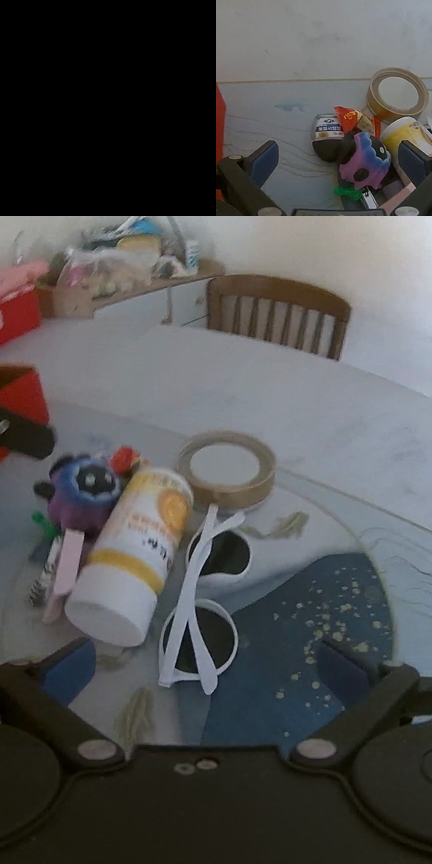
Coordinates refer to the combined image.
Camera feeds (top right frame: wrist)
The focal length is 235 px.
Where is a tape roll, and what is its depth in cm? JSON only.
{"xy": [397, 95], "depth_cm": 27.7}
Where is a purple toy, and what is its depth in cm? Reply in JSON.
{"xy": [364, 163], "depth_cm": 18.5}
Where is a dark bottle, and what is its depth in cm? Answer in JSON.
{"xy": [327, 136], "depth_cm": 23.5}
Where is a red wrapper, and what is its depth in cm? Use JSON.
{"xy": [352, 117], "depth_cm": 24.6}
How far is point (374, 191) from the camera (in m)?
0.212
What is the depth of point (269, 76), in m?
0.301
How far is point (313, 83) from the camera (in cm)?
30.1
